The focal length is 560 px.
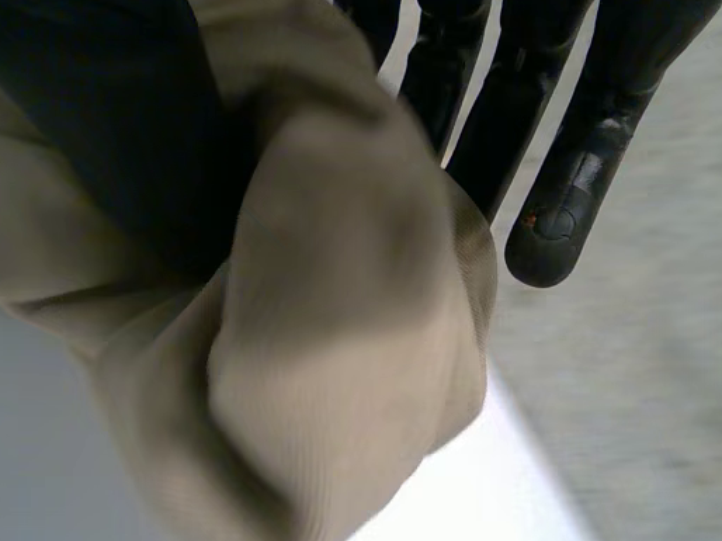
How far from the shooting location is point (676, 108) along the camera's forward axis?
0.503 metres

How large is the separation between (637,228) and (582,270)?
6.3cm

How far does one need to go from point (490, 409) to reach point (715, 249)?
9.68 inches

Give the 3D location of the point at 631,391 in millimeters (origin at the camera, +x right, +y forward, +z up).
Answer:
(252, 508, -113)

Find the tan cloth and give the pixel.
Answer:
(336,401)

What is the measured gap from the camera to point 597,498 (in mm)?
516

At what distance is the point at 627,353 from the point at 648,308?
46 mm

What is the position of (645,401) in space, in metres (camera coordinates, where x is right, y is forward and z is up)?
(0.262, 0.502, -0.120)

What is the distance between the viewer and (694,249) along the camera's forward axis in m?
0.490

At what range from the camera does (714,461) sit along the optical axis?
0.474 metres

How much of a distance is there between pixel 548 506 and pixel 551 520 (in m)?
0.016

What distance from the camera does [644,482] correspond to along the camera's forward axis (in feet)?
1.637

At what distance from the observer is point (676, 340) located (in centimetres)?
49.3

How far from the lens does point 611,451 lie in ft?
1.683

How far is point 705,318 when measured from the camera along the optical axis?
483 mm
